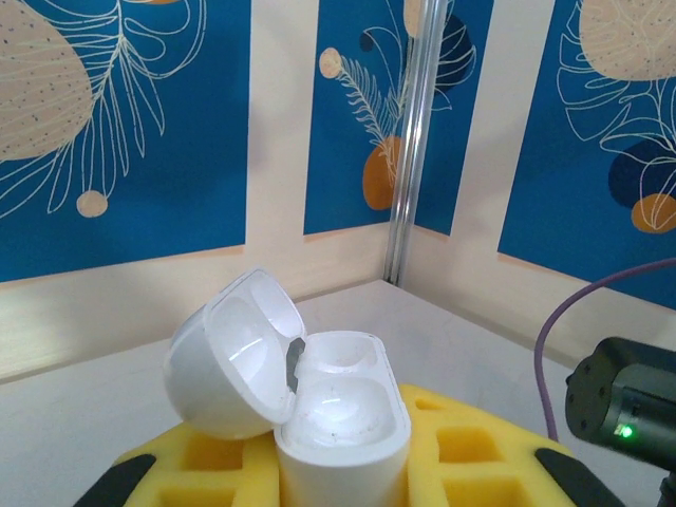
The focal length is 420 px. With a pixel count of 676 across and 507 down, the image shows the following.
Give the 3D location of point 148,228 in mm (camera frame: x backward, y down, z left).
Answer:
(-596, -35, 274)

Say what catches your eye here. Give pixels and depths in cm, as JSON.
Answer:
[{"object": "white charging case", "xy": [340, 433], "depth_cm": 6.4}]

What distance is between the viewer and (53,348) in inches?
21.83

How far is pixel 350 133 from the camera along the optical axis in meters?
0.802

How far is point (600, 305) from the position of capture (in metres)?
0.694

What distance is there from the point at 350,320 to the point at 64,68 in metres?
0.554

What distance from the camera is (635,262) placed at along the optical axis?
25.52 inches

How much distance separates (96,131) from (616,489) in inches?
28.93

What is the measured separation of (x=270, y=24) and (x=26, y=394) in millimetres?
600

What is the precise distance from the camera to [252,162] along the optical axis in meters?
0.677

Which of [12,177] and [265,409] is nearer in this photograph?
[265,409]

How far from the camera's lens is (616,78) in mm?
633

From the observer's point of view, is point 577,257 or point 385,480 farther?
point 577,257

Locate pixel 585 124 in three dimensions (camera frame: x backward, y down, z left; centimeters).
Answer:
(-67.2, -21.0, -40.3)

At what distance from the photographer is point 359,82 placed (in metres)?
0.780

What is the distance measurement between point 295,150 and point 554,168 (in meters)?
0.452

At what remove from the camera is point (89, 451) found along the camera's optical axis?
0.428m
